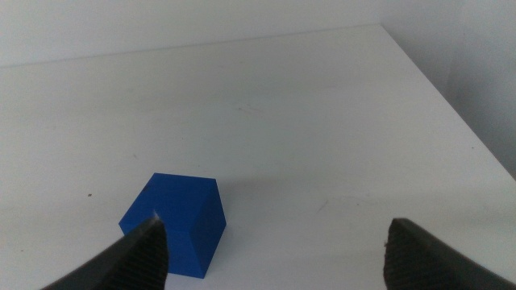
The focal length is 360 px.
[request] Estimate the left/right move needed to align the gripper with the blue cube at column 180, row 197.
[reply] 0.058 m to the left
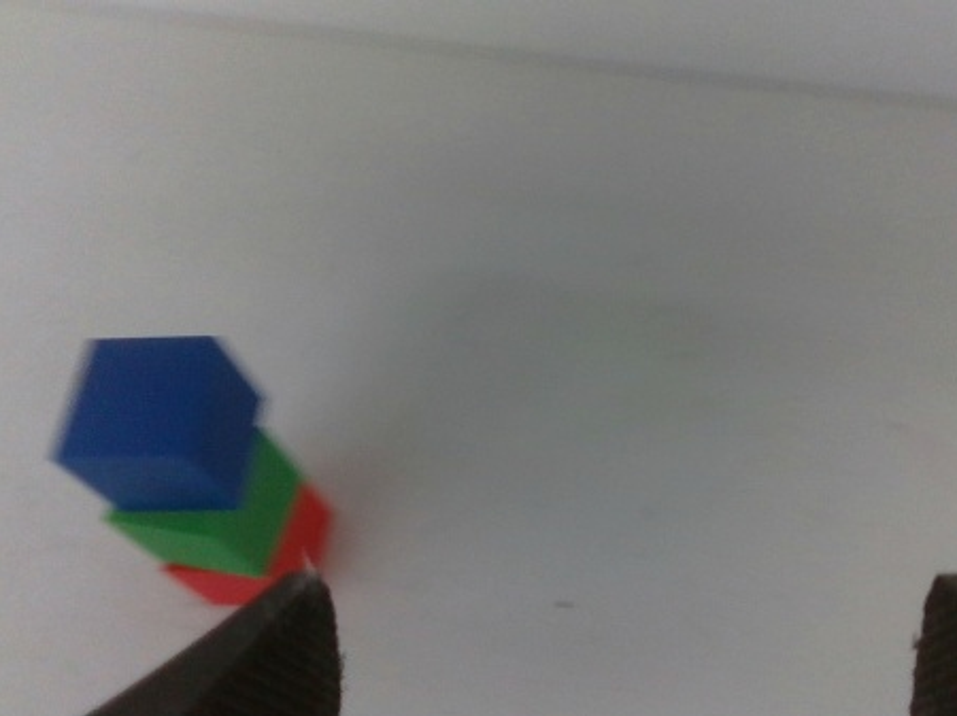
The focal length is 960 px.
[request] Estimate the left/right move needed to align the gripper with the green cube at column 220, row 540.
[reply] 0.146 m to the left
